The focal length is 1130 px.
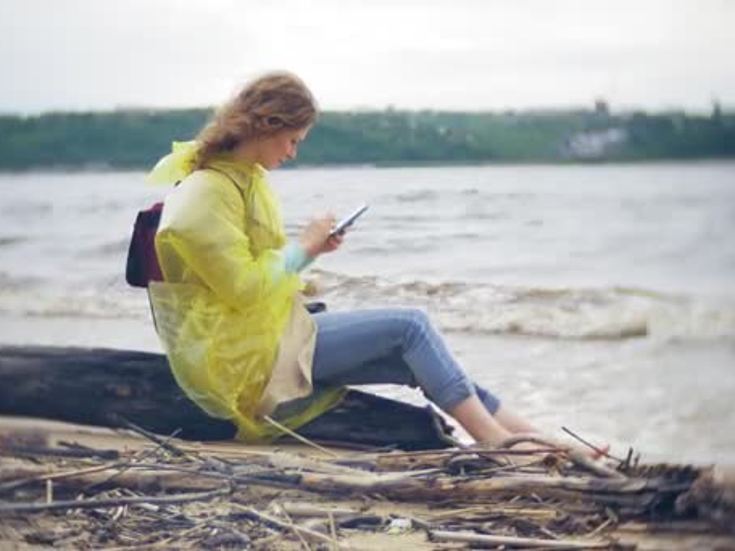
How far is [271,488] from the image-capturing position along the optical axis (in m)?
2.66

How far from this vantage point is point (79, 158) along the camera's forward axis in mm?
3348

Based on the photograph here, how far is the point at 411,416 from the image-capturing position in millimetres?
3079

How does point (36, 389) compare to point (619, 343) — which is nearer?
point (36, 389)

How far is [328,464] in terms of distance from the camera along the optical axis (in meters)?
2.73

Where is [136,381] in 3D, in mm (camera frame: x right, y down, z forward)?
(-643, 294, 3106)

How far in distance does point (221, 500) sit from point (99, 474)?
1.04 feet

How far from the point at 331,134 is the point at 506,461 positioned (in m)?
1.17

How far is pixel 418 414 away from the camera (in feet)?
10.1

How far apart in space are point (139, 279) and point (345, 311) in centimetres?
57

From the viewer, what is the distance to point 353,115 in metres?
3.39

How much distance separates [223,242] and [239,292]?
13cm

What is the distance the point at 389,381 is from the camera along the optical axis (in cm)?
310

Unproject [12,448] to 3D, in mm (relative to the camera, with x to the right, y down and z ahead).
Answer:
(-903, 441, 2828)

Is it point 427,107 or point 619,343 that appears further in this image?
point 619,343

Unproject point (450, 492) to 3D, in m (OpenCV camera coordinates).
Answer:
(0.19, 0.51, 2.63)

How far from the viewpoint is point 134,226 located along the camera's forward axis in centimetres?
296

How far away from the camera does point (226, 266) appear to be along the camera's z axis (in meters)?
2.76

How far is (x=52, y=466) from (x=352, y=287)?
1230mm

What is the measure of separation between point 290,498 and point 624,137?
1600 mm

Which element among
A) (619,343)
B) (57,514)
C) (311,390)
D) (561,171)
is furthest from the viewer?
(619,343)

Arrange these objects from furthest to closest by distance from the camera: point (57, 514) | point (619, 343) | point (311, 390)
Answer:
point (619, 343) → point (311, 390) → point (57, 514)
